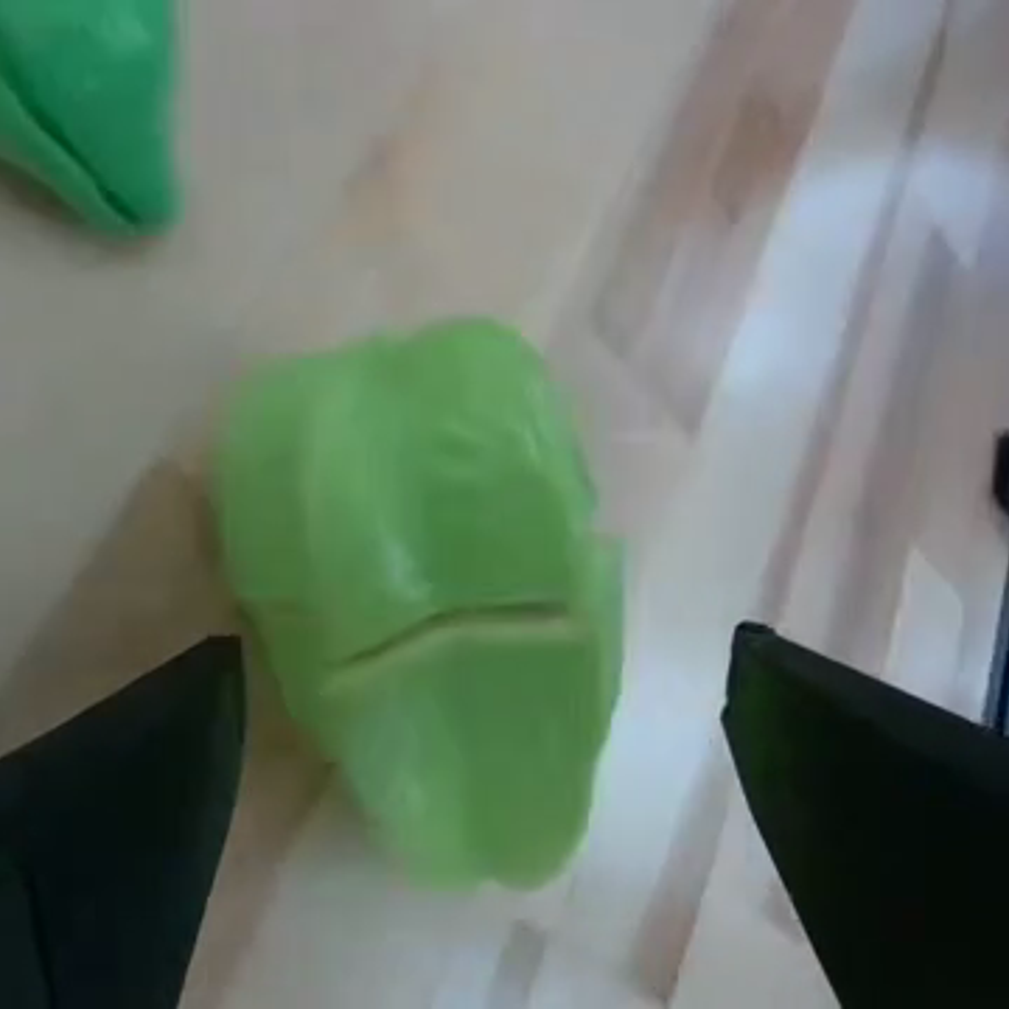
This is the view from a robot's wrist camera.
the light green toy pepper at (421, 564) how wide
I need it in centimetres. 5 cm
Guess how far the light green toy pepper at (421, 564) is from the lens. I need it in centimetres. 10 cm
